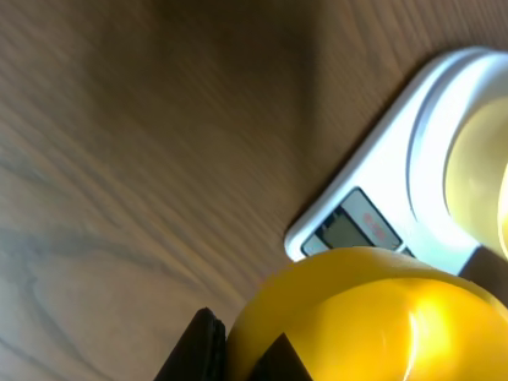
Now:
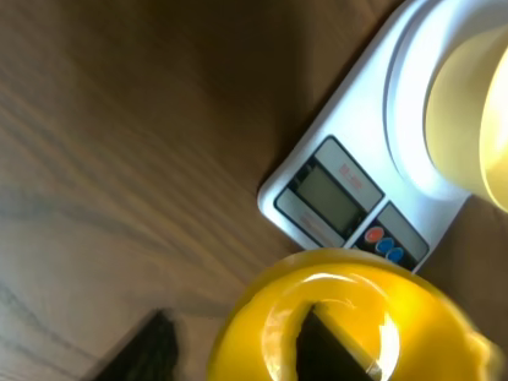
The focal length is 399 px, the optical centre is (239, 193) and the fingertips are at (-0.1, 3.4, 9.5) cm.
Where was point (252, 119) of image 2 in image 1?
[281, 169]
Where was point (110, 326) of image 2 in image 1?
[143, 360]
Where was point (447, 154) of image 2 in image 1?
[464, 208]
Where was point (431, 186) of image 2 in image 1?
[446, 236]
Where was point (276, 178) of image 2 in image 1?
[303, 223]
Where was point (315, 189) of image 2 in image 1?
[339, 235]
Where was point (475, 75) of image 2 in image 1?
[495, 138]
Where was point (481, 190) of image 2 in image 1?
[494, 244]
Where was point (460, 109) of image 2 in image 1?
[479, 168]
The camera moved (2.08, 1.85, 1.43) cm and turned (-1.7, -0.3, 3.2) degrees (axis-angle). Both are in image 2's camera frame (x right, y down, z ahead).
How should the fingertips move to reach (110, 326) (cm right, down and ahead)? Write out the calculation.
In image 1: (143, 360)
Lens distortion: small
Without the rotation = (143, 360) rotated by (1.7, 0.3, -3.2) degrees = (155, 351)
Parallax in x = 155 − 110 = 45 px
Pixels from centre = 155 − 239 = -84 px
Depth = (focal length × move right − pixels from centre × move ahead) ÷ parallax = (399 × 2.08 − (-84) × 1.43) ÷ 45 = (829.92 − (-120.12)) ÷ 45 = 950.04 ÷ 45 = 21.1 cm
Right of the camera = (x − centre x) × depth ÷ focal length = (110 − 239) × 21.1 ÷ 399 = -6.8 cm
Down from the camera = (y − centre y) × depth ÷ focal length = (326 − 193) × 21.1 ÷ 399 = 7.0 cm
Offset = (right, down, depth) − fingertips = (-6.8, 7.0, 21.1) − (-0.1, 3.4, 9.5) = (-6.7, 3.6, 11.6) cm
Between the fingers? no
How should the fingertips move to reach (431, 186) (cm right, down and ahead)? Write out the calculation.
In image 1: (446, 236)
Lens distortion: small
Without the rotation = (446, 236) rotated by (1.7, 0.3, -3.2) degrees = (450, 212)
Parallax in y = 212 − 186 = 26 px
Pixels from centre = 212 − 193 = 19 px
Depth = (focal length × move down − pixels from centre × move ahead) ÷ parallax = (399 × 1.85 − 19 × 1.43) ÷ 26 = (738.15 − 27.17) ÷ 26 = 710.98 ÷ 26 = 27.3 cm
Right of the camera ≈ 13.3 cm
Down from the camera ≈ -0.4 cm
Offset = (right, down, depth) − fingertips = (13.3, -0.4, 27.3) − (-0.1, 3.4, 9.5) = (13.4, -3.8, 17.8) cm
Between the fingers? no
